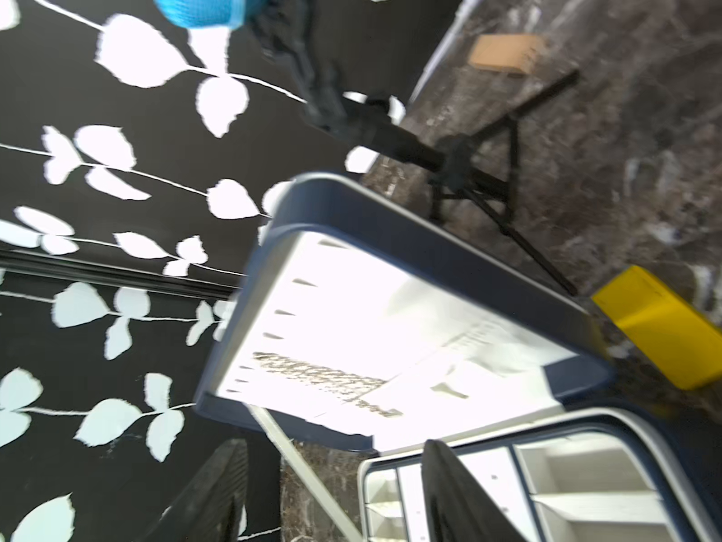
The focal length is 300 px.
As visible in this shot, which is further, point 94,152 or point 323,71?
point 94,152

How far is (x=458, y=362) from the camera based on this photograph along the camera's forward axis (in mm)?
176

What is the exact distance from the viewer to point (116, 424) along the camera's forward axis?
0.55 m

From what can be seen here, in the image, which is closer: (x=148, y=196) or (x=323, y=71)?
(x=323, y=71)

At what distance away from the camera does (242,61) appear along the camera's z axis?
15.65 inches

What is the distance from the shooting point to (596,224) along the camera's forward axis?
8.99 inches

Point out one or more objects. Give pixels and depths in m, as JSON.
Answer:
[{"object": "yellow block", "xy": [668, 329], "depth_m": 0.178}]

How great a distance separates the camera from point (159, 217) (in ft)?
1.88

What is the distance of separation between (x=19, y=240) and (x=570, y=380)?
905mm

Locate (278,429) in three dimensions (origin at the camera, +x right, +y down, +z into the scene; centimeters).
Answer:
(-7.4, 13.0, 25.8)

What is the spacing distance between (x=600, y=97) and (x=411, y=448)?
0.28 meters

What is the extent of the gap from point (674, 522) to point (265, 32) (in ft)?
0.93

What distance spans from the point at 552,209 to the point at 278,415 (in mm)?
271

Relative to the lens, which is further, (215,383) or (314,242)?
(215,383)

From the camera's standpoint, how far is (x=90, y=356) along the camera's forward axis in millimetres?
580

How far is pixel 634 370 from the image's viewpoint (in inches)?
7.73

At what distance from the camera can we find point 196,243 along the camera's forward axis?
650 millimetres

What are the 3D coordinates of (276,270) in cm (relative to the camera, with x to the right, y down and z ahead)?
(-3.6, 0.0, 12.6)
